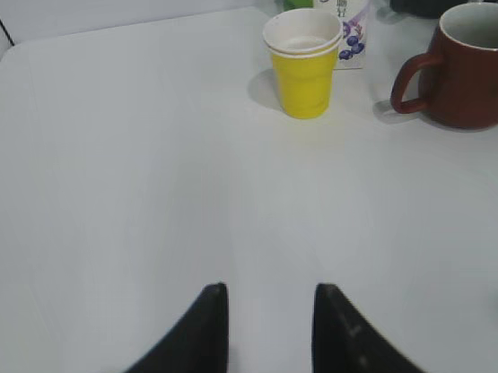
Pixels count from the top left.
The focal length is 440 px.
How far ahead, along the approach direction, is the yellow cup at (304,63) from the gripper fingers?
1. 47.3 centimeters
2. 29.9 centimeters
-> 2
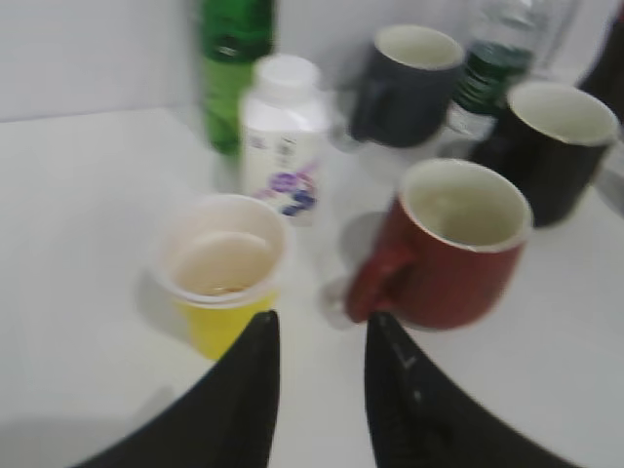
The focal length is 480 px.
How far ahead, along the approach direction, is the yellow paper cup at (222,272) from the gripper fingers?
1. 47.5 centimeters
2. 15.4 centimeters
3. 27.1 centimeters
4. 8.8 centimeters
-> 2
